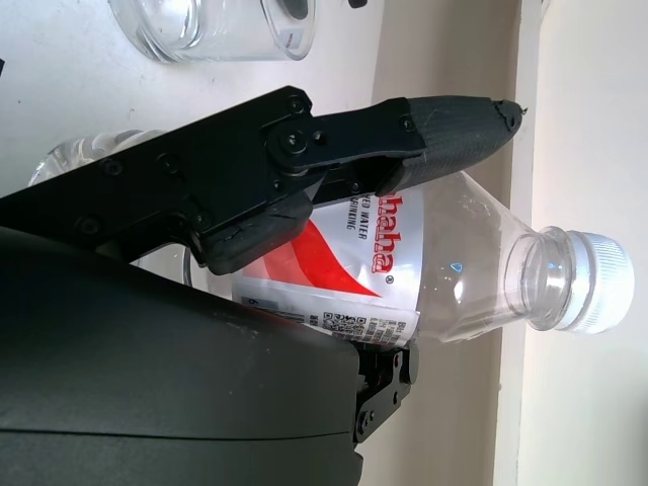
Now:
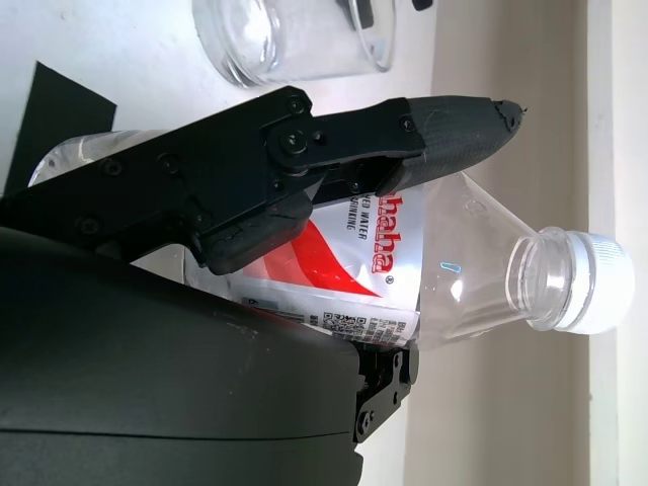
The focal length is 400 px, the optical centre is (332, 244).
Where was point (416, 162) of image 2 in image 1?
on the gripper
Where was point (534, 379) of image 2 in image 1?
[451, 369]
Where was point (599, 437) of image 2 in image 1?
[504, 423]
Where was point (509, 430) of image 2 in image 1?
[427, 418]
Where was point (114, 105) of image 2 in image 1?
[2, 61]
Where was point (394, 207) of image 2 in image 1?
moved
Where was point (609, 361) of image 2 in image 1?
[517, 354]
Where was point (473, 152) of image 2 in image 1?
on the gripper
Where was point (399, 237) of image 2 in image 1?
moved
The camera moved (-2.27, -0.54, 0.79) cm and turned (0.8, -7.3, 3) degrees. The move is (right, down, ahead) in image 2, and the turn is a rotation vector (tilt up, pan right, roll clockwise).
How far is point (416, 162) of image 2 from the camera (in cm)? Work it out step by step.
In image 1: it moves with the camera, so can't triangulate
Estimated depth ≈ 9.0 cm
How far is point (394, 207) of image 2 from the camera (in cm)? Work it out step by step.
In image 1: it moved, so can't triangulate
Estimated depth ≈ 10.6 cm
